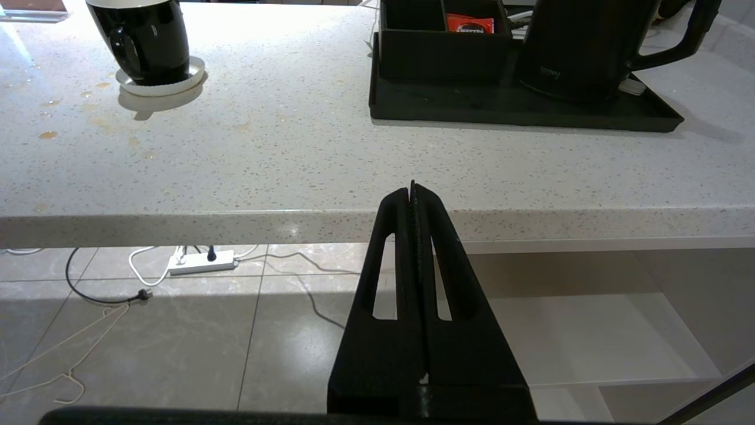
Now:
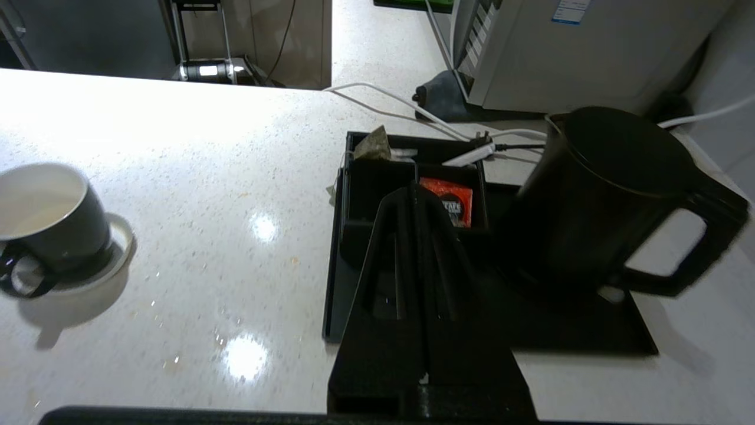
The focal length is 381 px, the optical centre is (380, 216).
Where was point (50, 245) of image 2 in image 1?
[148, 32]
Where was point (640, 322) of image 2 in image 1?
[664, 106]
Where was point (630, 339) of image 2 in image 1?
[654, 116]
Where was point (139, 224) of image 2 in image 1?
[208, 66]
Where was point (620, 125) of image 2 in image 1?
out of view
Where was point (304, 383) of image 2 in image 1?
[354, 135]
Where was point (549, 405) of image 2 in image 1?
[580, 151]
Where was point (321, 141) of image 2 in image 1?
[357, 27]
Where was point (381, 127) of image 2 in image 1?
out of view
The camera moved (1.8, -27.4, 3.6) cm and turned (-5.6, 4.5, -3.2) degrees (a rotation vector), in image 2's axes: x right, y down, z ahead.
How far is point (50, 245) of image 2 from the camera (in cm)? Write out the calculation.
Match in image 1: (148, 32)
Lens distortion: small
Without the rotation = (148, 32) rotated by (5.6, -4.5, 3.2) degrees = (103, -44)
Shift in y = -44 - 245 = -289 px
Pixels from centre = -44 - 216 = -260 px
Depth = (focal length * move down - pixels from centre * move ahead) / shift = (381 * (-27.4) - (-260) * 3.6) / (-289) = (-10439.4 - (-936)) / (-289) = -9503.4 / (-289) = 32.9 cm
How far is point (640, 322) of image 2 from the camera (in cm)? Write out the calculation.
Match in image 1: (664, 106)
Lens distortion: small
Without the rotation = (664, 106) rotated by (5.6, -4.5, 3.2) degrees = (634, 87)
Shift in y = 87 - 322 = -235 px
Pixels from centre = 87 - 216 = -129 px
Depth = (focal length * move down - pixels from centre * move ahead) / shift = (381 * (-27.4) - (-129) * 3.6) / (-235) = (-10439.4 - (-464.4)) / (-235) = -9975 / (-235) = 42.4 cm
